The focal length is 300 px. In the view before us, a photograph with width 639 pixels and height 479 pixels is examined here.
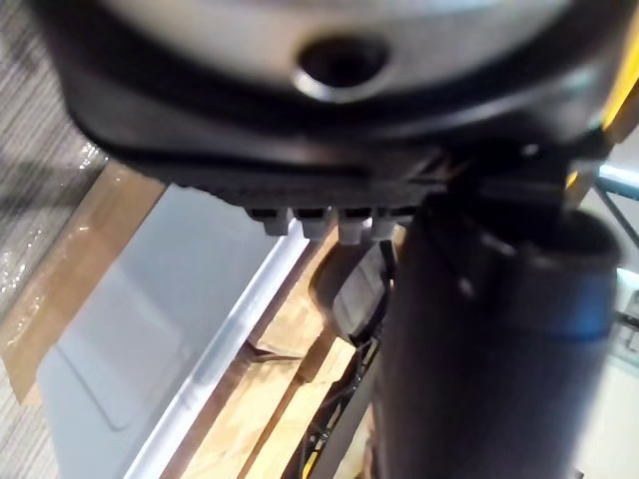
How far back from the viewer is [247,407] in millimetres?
402

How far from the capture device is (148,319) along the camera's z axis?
38.7 centimetres

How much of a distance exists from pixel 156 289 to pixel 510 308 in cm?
44.2

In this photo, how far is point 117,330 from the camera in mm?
414

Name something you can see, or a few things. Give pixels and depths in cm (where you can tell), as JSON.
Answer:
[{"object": "bin wall", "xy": [151, 330], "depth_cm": 37.8}, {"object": "large housing", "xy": [359, 289]}]

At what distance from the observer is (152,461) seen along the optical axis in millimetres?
325

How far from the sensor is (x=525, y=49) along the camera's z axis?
0.040m

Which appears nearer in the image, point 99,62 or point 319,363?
point 99,62

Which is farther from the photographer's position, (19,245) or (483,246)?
(19,245)

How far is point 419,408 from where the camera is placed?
0.190ft

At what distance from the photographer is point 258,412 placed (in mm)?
432

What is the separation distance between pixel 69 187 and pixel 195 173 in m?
0.759

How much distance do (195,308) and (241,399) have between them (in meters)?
0.134

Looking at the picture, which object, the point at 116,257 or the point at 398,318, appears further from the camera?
the point at 116,257

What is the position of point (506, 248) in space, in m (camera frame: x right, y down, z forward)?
(0.026, -0.001, 0.044)

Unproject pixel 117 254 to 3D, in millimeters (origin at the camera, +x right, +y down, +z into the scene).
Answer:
(-349, -2, 482)

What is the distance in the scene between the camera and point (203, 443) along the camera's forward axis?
0.368 m

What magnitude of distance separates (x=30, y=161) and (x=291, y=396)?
0.637 metres
